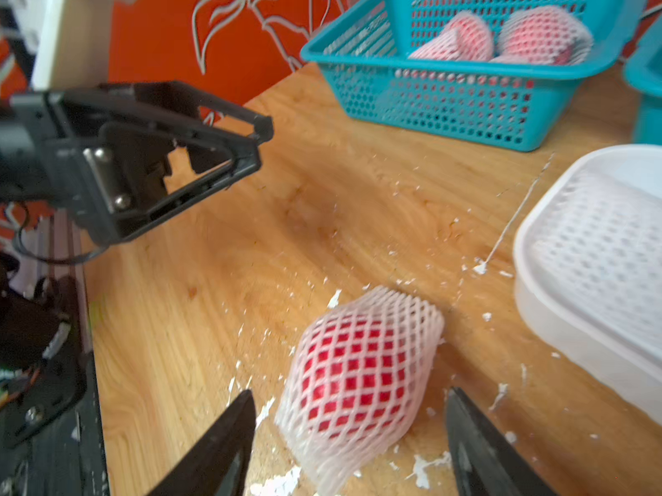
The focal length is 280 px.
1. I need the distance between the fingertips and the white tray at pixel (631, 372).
About 15.7 cm
